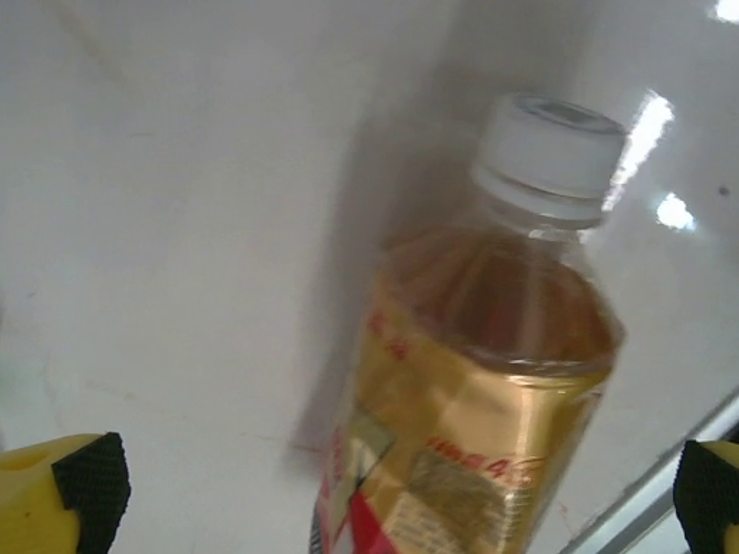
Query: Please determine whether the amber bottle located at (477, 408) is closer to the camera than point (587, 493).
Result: yes
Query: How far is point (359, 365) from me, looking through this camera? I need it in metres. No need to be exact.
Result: 0.15 metres
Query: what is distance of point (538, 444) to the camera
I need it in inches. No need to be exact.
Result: 5 inches
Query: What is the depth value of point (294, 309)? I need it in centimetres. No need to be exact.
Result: 19 centimetres
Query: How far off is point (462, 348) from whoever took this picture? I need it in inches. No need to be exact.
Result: 5 inches
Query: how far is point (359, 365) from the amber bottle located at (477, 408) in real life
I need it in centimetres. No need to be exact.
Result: 4 centimetres
